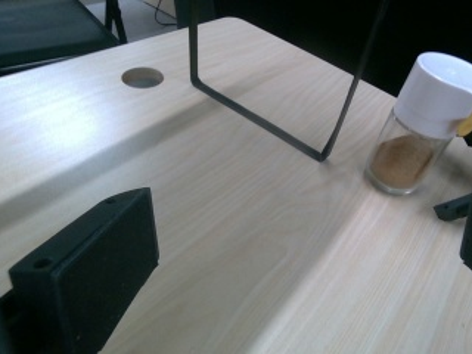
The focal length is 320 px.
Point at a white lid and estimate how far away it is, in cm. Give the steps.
Position in the image: (447, 98)
Edges: (427, 136), (465, 60)
Apparent size = sqrt((465 - 427)^2 + (136 - 60)^2) = 85 px
Actual size ≈ 6.7 cm
Distance from the camera = focal length * actual size / apparent size = 320 * 6.7 / 85 = 25.2 cm
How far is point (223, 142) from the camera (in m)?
0.323
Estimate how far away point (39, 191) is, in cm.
24.5
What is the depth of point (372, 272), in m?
0.244
